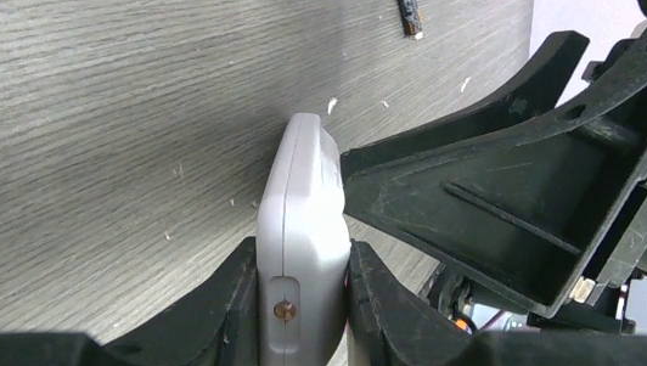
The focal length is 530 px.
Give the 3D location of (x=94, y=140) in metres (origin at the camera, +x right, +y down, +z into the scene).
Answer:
(-0.066, -0.012, 0.148)

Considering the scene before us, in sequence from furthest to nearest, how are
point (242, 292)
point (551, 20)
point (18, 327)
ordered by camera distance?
point (551, 20), point (18, 327), point (242, 292)

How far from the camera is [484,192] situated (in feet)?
0.588

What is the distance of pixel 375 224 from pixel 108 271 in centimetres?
8.8

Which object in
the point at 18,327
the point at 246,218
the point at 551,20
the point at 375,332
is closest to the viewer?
the point at 375,332

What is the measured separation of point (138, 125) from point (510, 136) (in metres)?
0.118

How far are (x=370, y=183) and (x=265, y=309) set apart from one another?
0.249 feet

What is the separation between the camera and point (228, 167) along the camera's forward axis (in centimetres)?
20.2

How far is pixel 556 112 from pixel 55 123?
0.151 metres

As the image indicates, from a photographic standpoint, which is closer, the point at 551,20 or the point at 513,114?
the point at 513,114

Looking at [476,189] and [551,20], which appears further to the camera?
[551,20]

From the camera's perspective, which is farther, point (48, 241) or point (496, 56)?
point (496, 56)

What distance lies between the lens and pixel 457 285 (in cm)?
50.1

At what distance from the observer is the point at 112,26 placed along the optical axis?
0.148m

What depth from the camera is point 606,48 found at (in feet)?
2.171

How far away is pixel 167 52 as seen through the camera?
167mm

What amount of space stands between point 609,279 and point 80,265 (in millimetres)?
172

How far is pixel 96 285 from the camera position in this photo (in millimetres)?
157

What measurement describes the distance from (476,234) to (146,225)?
11.1 centimetres

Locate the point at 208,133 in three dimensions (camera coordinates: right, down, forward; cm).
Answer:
(-4.2, -1.8, 18.9)

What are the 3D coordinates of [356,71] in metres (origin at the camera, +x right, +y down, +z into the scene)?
(0.018, -0.060, 0.281)

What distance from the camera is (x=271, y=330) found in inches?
4.49

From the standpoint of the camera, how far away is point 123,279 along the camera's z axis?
0.543ft
